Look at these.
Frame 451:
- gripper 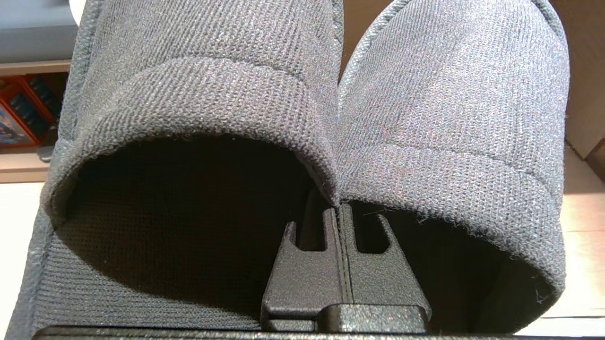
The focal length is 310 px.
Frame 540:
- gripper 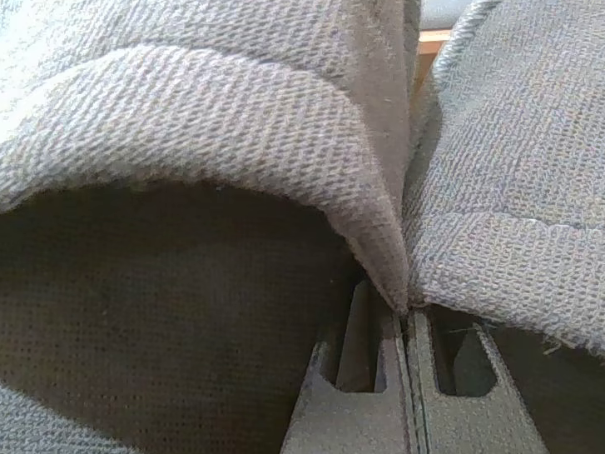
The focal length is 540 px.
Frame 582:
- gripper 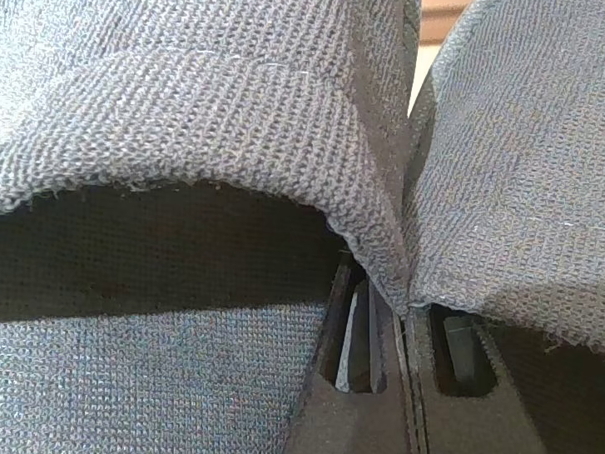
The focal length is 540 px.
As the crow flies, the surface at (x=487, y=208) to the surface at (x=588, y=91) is 4 cm.
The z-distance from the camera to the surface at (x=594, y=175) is 11 cm.
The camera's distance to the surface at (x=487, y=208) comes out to 11 cm.
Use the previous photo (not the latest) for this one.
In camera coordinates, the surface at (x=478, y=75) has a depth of 14 cm.
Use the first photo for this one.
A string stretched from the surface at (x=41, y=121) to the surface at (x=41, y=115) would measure 2 cm.
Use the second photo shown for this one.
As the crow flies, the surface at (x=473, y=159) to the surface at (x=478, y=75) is 3 cm.
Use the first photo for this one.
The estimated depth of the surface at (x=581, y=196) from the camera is 89 cm.
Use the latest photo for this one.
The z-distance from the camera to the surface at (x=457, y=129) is 13 cm.
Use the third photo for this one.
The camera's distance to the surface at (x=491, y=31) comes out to 15 cm.
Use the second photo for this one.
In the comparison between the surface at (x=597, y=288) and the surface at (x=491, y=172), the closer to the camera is the surface at (x=597, y=288).
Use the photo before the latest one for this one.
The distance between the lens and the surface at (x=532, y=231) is 11 cm.
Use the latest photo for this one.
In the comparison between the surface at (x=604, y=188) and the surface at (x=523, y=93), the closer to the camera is the surface at (x=604, y=188).
